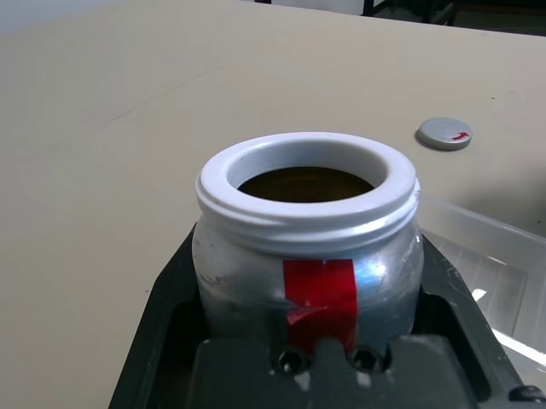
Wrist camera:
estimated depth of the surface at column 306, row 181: 4.1 inches.
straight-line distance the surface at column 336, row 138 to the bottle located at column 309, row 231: 1.7 inches.
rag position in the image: Not visible.
